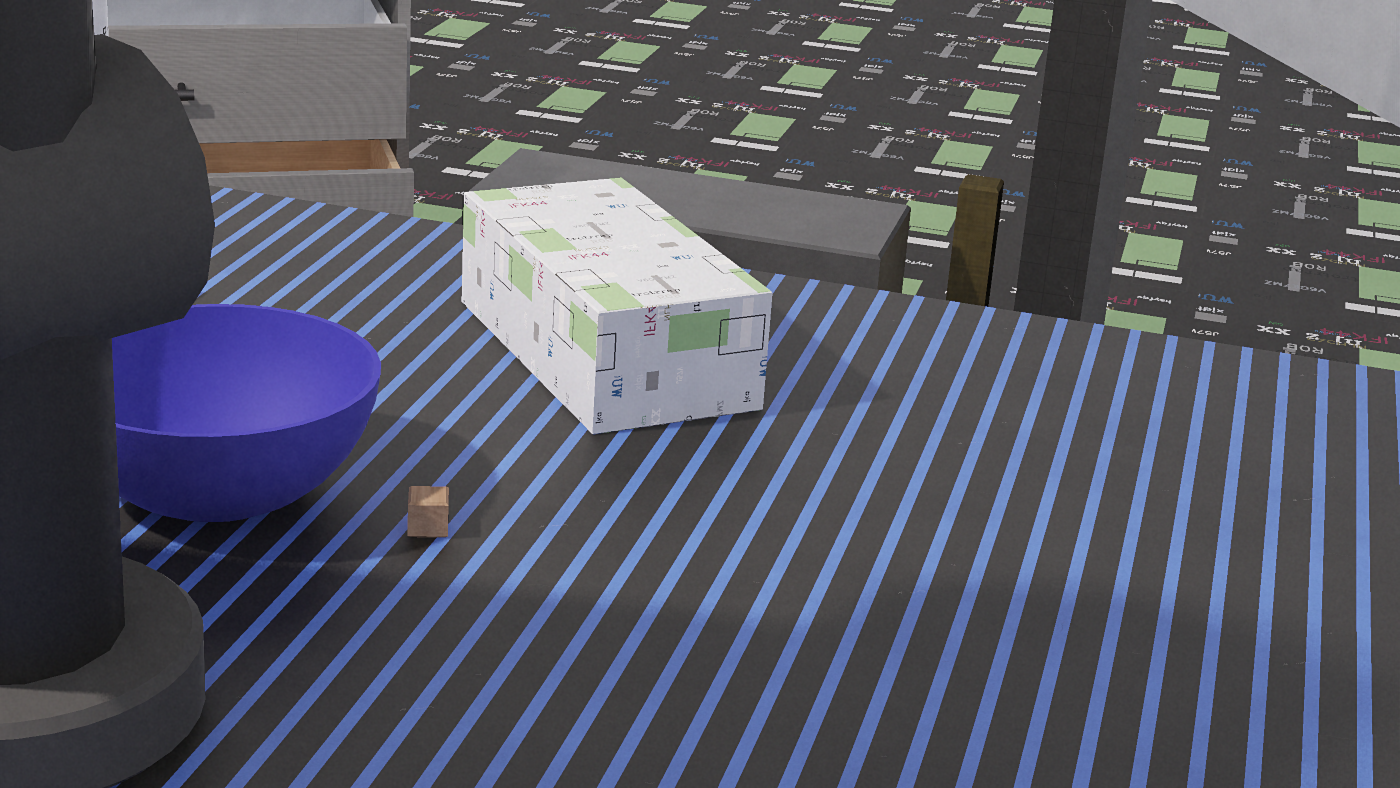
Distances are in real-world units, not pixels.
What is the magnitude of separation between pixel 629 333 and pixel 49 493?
36.2 cm

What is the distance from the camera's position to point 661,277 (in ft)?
3.564

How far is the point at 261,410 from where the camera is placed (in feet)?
3.371

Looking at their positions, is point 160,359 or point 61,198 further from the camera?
point 160,359

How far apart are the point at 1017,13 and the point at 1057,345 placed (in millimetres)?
4143

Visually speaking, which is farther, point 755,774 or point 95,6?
point 95,6

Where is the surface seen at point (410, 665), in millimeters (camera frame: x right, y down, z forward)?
(-113, 106, 863)

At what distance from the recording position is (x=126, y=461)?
2.989 ft

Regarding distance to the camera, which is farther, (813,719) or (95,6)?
(95,6)

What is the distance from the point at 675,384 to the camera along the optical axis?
1076mm

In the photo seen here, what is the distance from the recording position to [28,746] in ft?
2.454

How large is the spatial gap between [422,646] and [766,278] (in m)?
0.455

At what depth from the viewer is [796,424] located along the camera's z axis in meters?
1.093

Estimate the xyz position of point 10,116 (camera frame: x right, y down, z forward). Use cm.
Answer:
(-21.5, -8.6, 69.1)

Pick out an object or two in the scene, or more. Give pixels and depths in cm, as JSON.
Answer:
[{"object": "box", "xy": [615, 304], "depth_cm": 105.0}]

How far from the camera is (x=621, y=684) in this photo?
86.1 cm

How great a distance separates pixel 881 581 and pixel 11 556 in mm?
371

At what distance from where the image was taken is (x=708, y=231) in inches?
99.11
